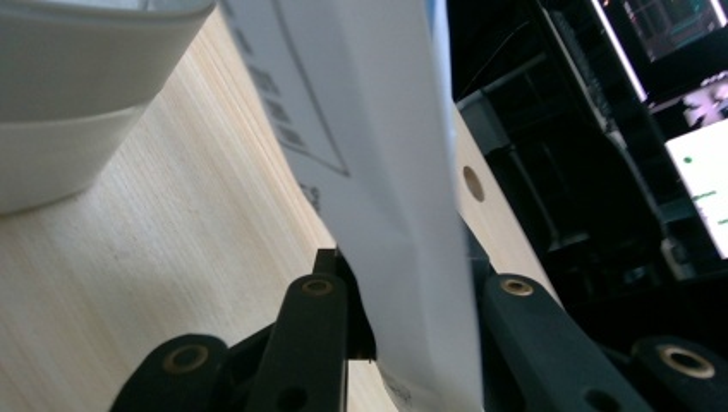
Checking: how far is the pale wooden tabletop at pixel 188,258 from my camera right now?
6.6 in
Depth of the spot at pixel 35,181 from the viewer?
4.5 in
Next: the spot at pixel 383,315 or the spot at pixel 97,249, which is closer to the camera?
The spot at pixel 383,315
